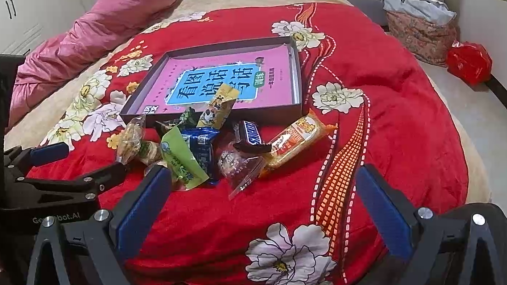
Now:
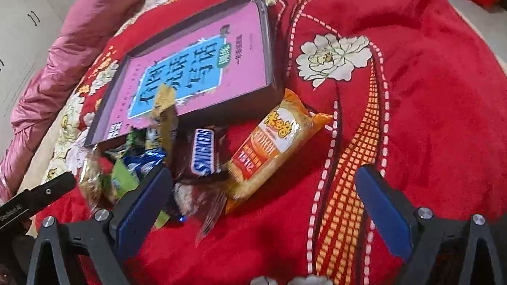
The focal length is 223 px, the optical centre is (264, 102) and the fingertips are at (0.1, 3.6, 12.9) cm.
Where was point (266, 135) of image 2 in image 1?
[296, 130]
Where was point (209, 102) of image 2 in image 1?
[250, 106]
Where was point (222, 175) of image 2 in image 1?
[268, 148]
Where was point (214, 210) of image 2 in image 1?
[253, 171]
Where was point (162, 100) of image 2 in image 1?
[224, 94]
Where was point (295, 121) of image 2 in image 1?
[316, 125]
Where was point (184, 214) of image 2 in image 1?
[226, 174]
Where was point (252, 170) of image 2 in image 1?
[284, 149]
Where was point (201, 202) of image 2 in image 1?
[244, 166]
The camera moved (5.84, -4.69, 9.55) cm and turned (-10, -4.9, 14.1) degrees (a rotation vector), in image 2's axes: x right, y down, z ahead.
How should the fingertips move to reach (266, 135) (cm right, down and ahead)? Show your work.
In image 1: (296, 130)
Lens distortion: small
Without the rotation = (296, 130) rotated by (10, 4.9, -14.1) degrees = (317, 80)
Shift in y = 80 − 135 = -55 px
Pixels from centre = 80 − 102 = -22 px
Depth = (focal length × move down − pixels from centre × move ahead) / shift = (223 × (-4.69) − (-22) × 9.55) / (-55) = (-1045.87 − (-210.1)) / (-55) = -835.77 / (-55) = 15.2 cm
Right of the camera = (x − centre x) × depth / focal length = (266 − 264) × 15.2 / 223 = 0.1 cm
Down from the camera = (y − centre y) × depth / focal length = (135 − 102) × 15.2 / 223 = 2.2 cm
From the fingertips = (right, down, depth) − fingertips = (0.1, 2.2, 15.2) − (0.1, 3.6, 12.9) = (0.0, -1.4, 2.3) cm
Would the fingertips close on that exact spot? no
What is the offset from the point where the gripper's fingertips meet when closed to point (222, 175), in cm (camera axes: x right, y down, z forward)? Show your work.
In image 1: (268, 148)
Lens distortion: small
Without the rotation = (268, 148) rotated by (10, 4.9, -14.1) degrees = (293, 104)
Shift in x = 293 − 222 = 71 px
Pixels from centre = 293 − 264 = 29 px
Depth = (focal length × move right − pixels from centre × move ahead) / shift = (223 × 5.84 − 29 × 9.55) / 71 = (1302.32 − 276.95) / 71 = 1025.37 / 71 = 14.4 cm
Right of the camera ≈ -2.9 cm
Down from the camera ≈ 5.0 cm
From the fingertips = (right, down, depth) − fingertips = (-2.9, 5.0, 14.4) − (0.1, 3.6, 12.9) = (-3.0, 1.4, 1.5) cm
Would the fingertips close on that exact spot? maybe
